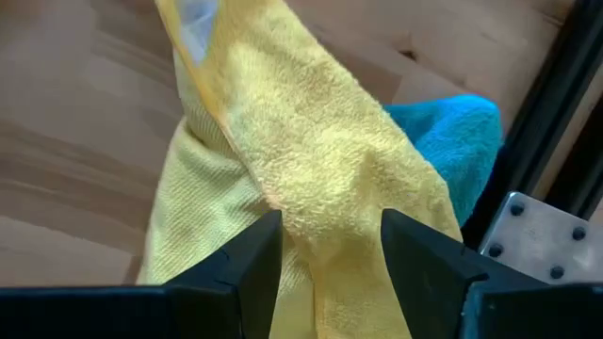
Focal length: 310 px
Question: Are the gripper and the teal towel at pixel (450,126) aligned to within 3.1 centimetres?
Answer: no

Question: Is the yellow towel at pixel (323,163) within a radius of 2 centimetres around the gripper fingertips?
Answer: no

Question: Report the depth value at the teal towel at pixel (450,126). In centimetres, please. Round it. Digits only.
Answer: 18

